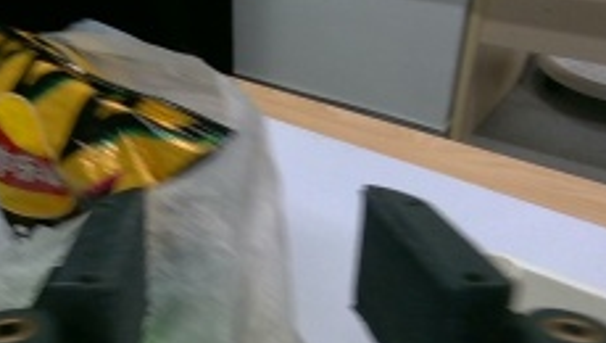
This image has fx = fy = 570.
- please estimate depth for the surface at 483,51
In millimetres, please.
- 1542 millimetres
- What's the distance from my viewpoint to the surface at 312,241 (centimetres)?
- 41.2 centimetres
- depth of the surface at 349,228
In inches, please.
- 16.8 inches
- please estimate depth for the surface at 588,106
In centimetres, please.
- 183.4 centimetres
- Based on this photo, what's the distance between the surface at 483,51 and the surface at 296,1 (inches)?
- 19.4 inches
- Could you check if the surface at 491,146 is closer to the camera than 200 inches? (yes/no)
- yes
